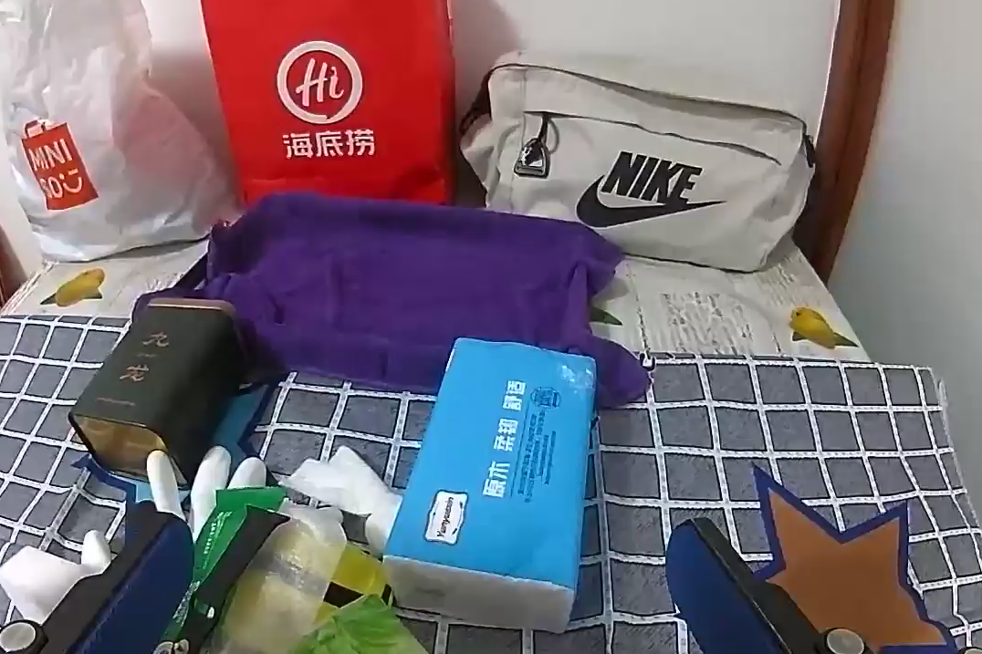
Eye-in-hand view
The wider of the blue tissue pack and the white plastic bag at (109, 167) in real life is the white plastic bag.
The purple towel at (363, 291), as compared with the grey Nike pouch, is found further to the left in the image.
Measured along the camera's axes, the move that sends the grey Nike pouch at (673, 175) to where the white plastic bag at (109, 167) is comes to 53.8 cm to the left, 1.8 cm up and 0.2 cm back.
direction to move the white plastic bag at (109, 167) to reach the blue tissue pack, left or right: right
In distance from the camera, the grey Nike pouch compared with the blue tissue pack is farther.
